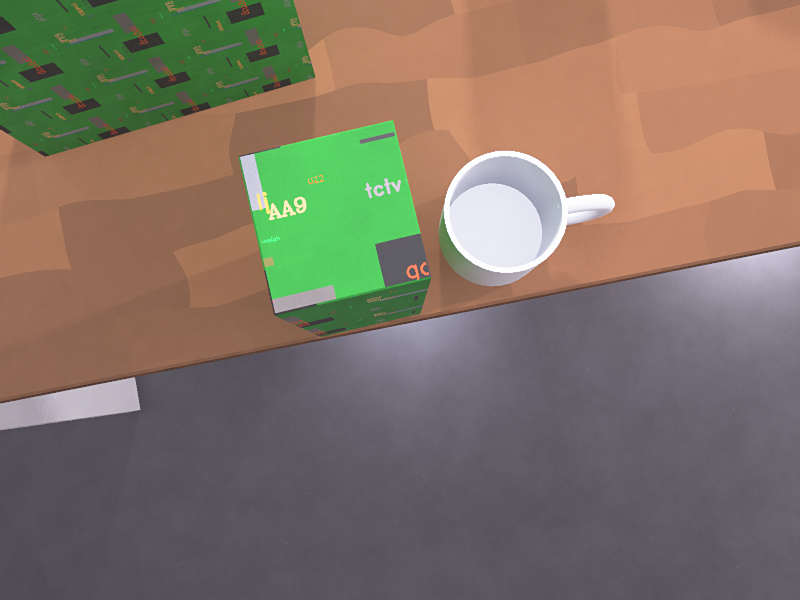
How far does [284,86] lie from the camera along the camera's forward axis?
581mm

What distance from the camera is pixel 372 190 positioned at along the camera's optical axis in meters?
0.361

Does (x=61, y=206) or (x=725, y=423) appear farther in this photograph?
(x=725, y=423)

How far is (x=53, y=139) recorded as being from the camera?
0.552 meters

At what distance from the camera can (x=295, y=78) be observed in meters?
0.573

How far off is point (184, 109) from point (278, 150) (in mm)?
236

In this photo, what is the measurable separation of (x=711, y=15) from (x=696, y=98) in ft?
0.201

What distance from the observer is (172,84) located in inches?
20.59

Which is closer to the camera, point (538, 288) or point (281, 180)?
point (281, 180)

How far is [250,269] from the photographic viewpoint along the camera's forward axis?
1.873 ft

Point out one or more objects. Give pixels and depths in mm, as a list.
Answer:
- box (337, 230): 359 mm

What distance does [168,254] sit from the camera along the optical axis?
1.876 ft

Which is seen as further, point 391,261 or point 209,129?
point 209,129

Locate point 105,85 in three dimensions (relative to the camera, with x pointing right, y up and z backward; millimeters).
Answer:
(-176, 128, -496)

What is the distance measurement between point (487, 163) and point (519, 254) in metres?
0.082

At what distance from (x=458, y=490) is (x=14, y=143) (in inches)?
36.29

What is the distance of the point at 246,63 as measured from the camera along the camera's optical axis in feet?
1.722

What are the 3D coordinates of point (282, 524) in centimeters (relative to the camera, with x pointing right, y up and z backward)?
(-18.6, -35.5, -131.6)
